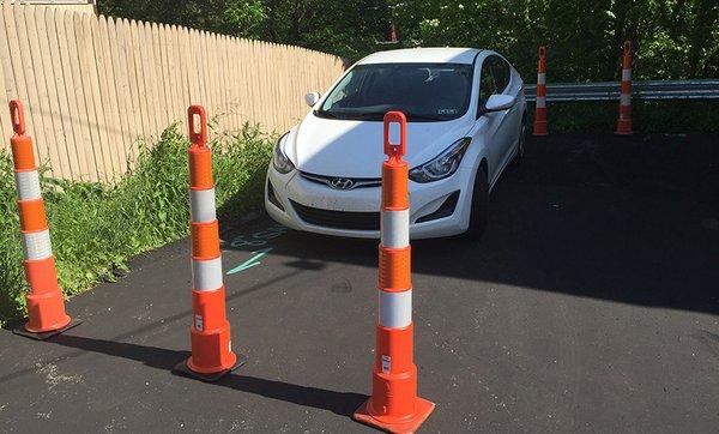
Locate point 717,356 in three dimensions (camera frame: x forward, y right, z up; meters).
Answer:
(3.72, 2.04, -0.80)

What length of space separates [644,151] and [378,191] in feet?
17.5

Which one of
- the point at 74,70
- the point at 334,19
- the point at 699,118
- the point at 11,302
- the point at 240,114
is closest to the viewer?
the point at 11,302

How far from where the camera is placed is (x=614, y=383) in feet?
11.4

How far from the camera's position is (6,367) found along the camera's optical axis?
12.3 ft

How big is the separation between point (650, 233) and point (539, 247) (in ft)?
3.63

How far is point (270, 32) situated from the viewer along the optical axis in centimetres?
1842

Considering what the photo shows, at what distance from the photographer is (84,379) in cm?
362

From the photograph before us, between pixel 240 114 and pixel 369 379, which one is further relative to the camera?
pixel 240 114

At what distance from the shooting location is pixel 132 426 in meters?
3.17

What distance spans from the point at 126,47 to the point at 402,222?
4.42 m

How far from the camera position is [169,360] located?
383cm

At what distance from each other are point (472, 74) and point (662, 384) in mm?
3817

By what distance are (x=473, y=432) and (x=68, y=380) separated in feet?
7.25

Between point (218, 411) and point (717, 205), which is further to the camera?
point (717, 205)

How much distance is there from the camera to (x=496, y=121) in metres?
6.49

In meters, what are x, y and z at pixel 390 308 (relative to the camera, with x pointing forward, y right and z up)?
(2.98, 0.14, -0.42)

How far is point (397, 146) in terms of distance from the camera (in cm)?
287

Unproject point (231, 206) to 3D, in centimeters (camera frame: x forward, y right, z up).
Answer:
(667, -130, 10)

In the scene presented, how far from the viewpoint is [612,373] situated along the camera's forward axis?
3566 mm

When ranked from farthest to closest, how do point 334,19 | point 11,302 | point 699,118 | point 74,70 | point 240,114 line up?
1. point 334,19
2. point 699,118
3. point 240,114
4. point 74,70
5. point 11,302

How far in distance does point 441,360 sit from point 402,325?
2.82 ft

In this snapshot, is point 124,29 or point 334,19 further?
point 334,19
